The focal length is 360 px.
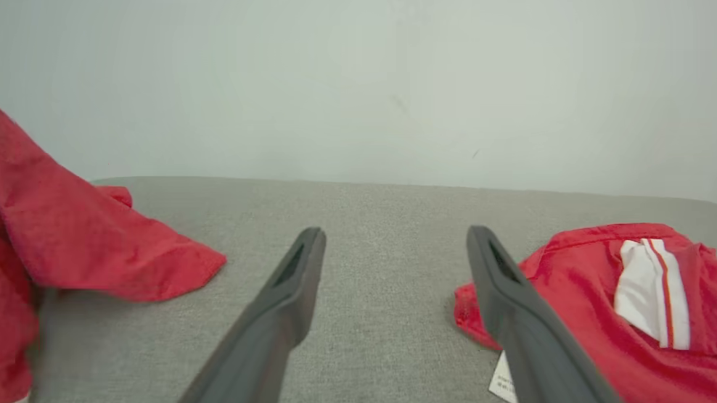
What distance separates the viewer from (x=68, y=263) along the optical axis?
0.727 feet

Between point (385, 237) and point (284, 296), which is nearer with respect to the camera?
point (284, 296)

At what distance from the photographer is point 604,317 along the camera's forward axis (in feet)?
0.803

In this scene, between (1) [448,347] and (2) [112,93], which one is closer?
(1) [448,347]

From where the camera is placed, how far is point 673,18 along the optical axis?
586mm

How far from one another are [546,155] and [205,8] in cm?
65.7

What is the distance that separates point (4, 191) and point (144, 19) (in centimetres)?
45.8

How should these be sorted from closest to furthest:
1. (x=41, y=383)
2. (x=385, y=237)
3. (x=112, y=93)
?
(x=41, y=383) → (x=385, y=237) → (x=112, y=93)

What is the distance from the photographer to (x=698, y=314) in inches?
8.49

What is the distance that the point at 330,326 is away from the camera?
247 millimetres

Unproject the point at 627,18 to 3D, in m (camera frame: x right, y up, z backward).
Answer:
(0.476, 0.327, -0.583)

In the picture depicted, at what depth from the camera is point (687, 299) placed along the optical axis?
8.84 inches

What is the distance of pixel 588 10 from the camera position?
0.576 metres

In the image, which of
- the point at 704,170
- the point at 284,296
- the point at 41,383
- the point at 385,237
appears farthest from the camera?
the point at 704,170

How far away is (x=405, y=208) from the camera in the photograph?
411mm

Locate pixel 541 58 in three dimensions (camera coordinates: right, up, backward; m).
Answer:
(0.325, 0.256, -0.607)

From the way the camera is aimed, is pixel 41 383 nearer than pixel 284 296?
No

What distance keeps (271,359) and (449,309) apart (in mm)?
220

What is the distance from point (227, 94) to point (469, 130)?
0.432m

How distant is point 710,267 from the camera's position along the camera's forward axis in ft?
0.766

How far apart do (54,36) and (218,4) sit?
256 mm

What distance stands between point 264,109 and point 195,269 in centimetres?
40.8

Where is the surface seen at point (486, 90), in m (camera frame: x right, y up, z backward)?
(0.232, 0.202, -0.627)
